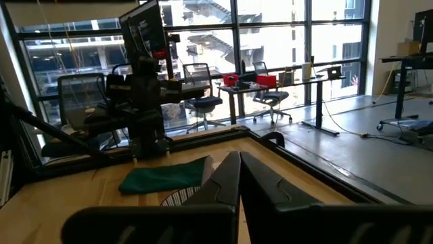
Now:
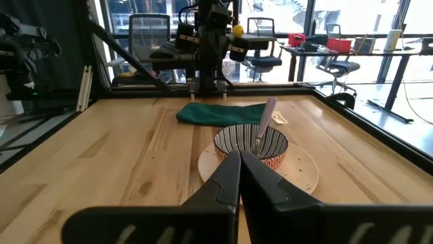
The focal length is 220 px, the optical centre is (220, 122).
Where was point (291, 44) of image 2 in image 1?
[227, 84]
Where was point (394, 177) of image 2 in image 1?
hidden
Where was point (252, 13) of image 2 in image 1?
[187, 59]
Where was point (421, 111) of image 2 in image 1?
[343, 124]
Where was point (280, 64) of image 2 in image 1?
[221, 102]
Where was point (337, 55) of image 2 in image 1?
[268, 89]
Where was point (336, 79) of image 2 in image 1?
[272, 108]
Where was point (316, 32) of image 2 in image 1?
[247, 69]
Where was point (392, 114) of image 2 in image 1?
[322, 130]
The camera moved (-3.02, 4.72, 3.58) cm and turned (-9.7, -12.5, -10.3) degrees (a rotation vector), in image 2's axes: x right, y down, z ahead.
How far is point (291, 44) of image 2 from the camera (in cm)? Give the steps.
Match in image 1: (227, 84)
Lens distortion: small
Corrected for the turn = (227, 84) rotated by (9.7, 12.5, 10.3) degrees = (288, 49)
Parallax in y = 49 - 44 = 5 px, too small to triangulate
Depth by eye ≈ 274.0 cm
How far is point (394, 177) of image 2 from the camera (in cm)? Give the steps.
Match in image 1: hidden, so can't triangulate
Depth by eye ≈ 36.9 cm
